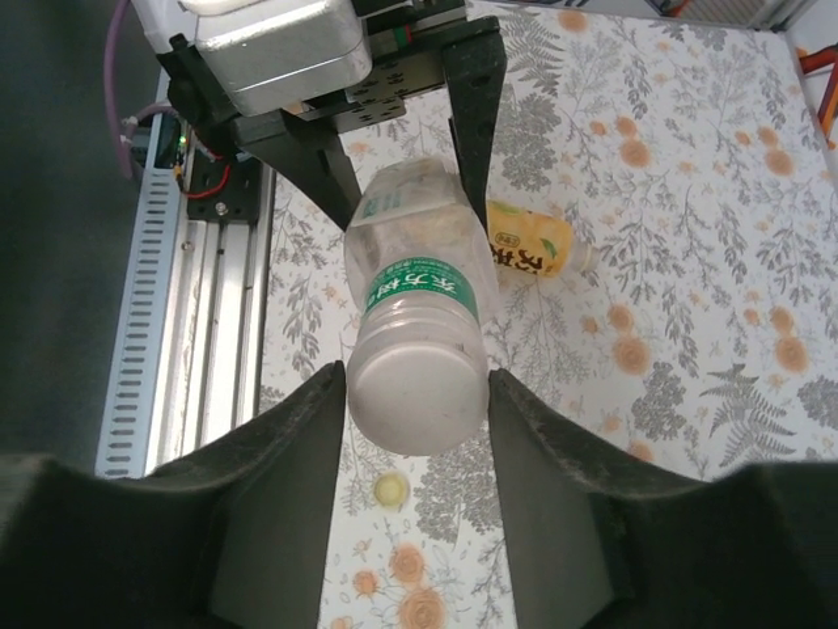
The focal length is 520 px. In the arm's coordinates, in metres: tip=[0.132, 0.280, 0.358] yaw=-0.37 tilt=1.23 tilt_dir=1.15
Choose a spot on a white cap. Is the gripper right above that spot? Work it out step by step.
White cap: at (417, 393)
Where the gripper would land: (415, 378)
Offset right in the image ≈ -0.001 m
Offset up in the image ≈ -0.007 m
Image right, in the arm's axes = (cos(yaw), sin(yaw)) = (cos(-0.37), sin(-0.37)) = (0.932, -0.362)
Image up, in the arm's axes = (-sin(yaw), cos(yaw)) = (0.362, 0.932)
Move = offset right * image right + offset up * image up = -0.001 * (0.932, -0.362) + (-0.007) * (0.362, 0.932) = (-0.003, -0.006) m
New position = tip + move = (0.132, 0.280) + (-0.003, -0.006) = (0.129, 0.274) m
Length of the move = sqrt((-0.003)^2 + (-0.006)^2) = 0.007 m
Lined up (within 0.02 m)? 0.007 < 0.02, so yes
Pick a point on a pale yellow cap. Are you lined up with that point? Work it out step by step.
Pale yellow cap: at (389, 490)
Where the gripper would land: (415, 378)
Offset right in the image ≈ 0.028 m, ignoring height (the point only appears left of the landing spot because of the viewpoint)
Offset up in the image ≈ -0.022 m
Image right, in the arm's axes = (cos(yaw), sin(yaw)) = (cos(-0.37), sin(-0.37)) = (0.932, -0.362)
Image up, in the arm's axes = (-sin(yaw), cos(yaw)) = (0.362, 0.932)
Move = offset right * image right + offset up * image up = 0.028 * (0.932, -0.362) + (-0.022) * (0.362, 0.932) = (0.018, -0.031) m
New position = tip + move = (0.132, 0.280) + (0.018, -0.031) = (0.150, 0.249) m
Length of the move = sqrt(0.018^2 + (-0.031)^2) = 0.036 m
Lined up (within 0.02 m)? 0.036 >= 0.02, so no
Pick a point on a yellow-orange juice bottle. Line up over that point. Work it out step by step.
Yellow-orange juice bottle: at (528, 245)
Where the gripper would land: (415, 378)
Offset right in the image ≈ 0.152 m
Offset up in the image ≈ 0.206 m
Image right, in the arm's axes = (cos(yaw), sin(yaw)) = (cos(-0.37), sin(-0.37)) = (0.932, -0.362)
Image up, in the arm's axes = (-sin(yaw), cos(yaw)) = (0.362, 0.932)
Move = offset right * image right + offset up * image up = 0.152 * (0.932, -0.362) + 0.206 * (0.362, 0.932) = (0.216, 0.137) m
New position = tip + move = (0.132, 0.280) + (0.216, 0.137) = (0.348, 0.417) m
Length of the move = sqrt(0.216^2 + 0.137^2) = 0.256 m
Already lined up (within 0.02 m)? 0.256 >= 0.02, so no
